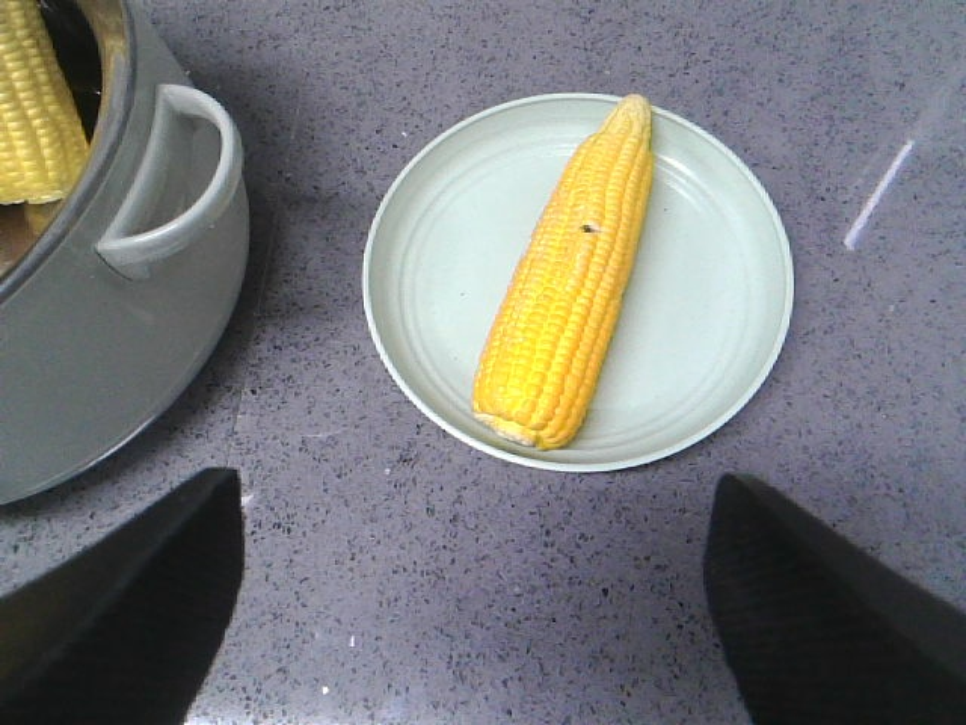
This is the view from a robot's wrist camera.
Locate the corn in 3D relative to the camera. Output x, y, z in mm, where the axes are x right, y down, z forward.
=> (28, -4, 313)
